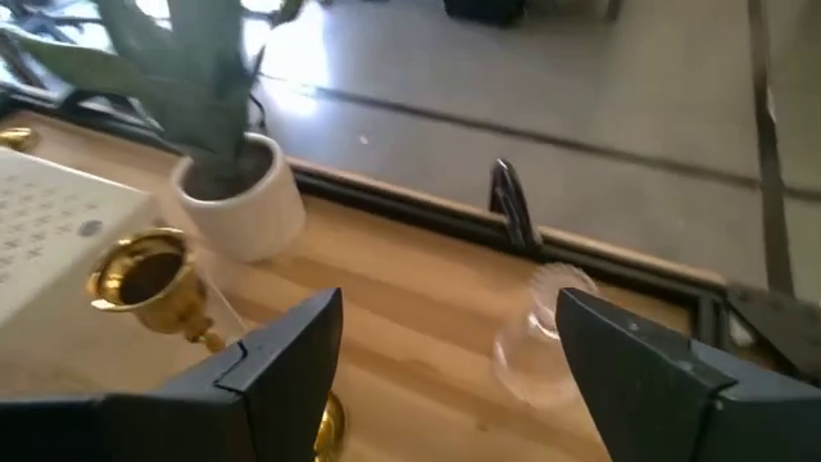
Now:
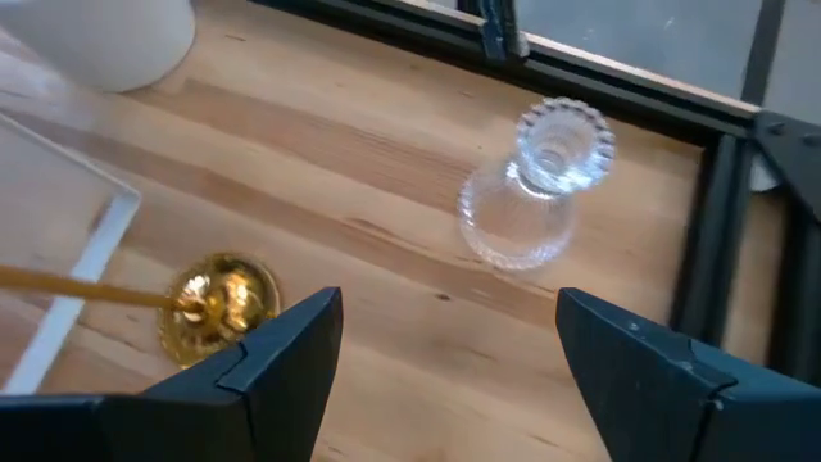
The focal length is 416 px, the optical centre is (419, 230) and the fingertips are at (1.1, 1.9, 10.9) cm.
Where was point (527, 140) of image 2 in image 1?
[538, 290]
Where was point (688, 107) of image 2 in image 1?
[667, 278]
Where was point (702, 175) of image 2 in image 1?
[692, 330]
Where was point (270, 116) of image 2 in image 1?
[353, 282]
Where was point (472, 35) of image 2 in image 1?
[499, 228]
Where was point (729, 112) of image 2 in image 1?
[702, 283]
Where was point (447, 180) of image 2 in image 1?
[484, 331]
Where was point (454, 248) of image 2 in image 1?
[491, 386]
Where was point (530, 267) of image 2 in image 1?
[556, 403]
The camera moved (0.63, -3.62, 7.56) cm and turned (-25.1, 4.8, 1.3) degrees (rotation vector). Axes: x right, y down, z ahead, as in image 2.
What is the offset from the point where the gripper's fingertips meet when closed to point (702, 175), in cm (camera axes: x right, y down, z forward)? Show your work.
Same point in image 1: (692, 330)
Lens distortion: small
With the camera's turn undone = (692, 330) rotated by (25.1, -4.8, -1.3) degrees = (643, 139)
Disparity in x = 643 - 702 = -59 px
Pixels from centre = 643 - 419 = 224 px
Depth = (focal length * move right - pixels from centre * move ahead) / disparity = (416 * 0.63 - 224 * 7.56) / (-59) = (262.08 - 1693.44) / (-59) = -1431.36 / (-59) = 24.3 cm
Right of the camera: about 16.7 cm
Down from the camera: about -3.3 cm
Offset = (right, down, depth) - fingertips = (16.7, -3.3, 24.3) - (1.1, 1.9, 10.9) = (15.6, -5.2, 13.4) cm
Would the fingertips close on that exact spot? no
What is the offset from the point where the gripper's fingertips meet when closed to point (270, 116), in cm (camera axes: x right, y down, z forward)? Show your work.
Same point in image 1: (353, 282)
Lens distortion: small
With the camera's turn undone = (353, 282) rotated by (25.1, -4.8, -1.3) degrees = (312, 96)
Disparity in x = 312 - 270 = 42 px
Pixels from centre = 312 - 419 = -107 px
Depth = (focal length * move right - pixels from centre * move ahead) / disparity = (416 * 0.63 - (-107) * 7.56) / 42 = (262.08 - (-808.92)) / 42 = 1071 / 42 = 25.5 cm
Right of the camera = (x - centre x) * depth / focal length = (270 - 419) * 25.5 / 416 = -9.1 cm
Down from the camera = (y - centre y) * depth / focal length = (116 - 230) * 25.5 / 416 = -7.0 cm
Offset = (right, down, depth) - fingertips = (-9.1, -7.0, 25.5) - (1.1, 1.9, 10.9) = (-10.2, -8.9, 14.6) cm
Would the fingertips close on that exact spot? no
